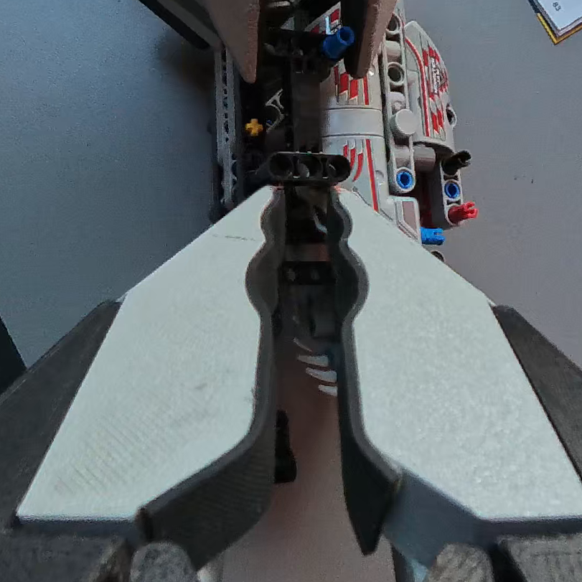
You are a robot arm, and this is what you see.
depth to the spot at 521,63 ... 233 mm
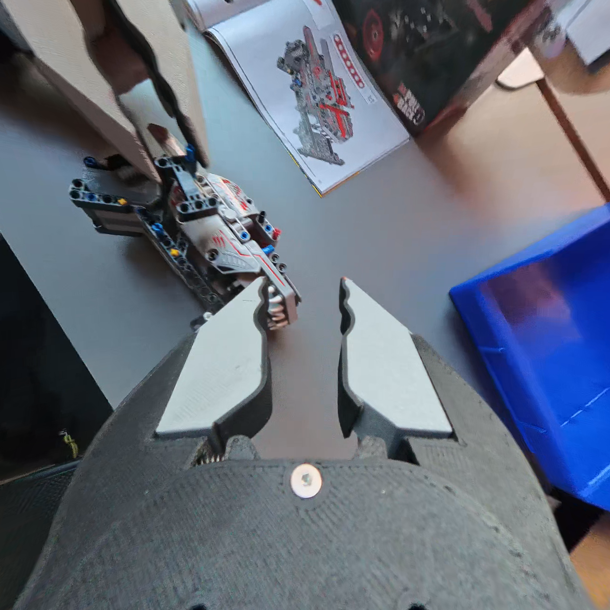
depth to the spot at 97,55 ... 161 mm
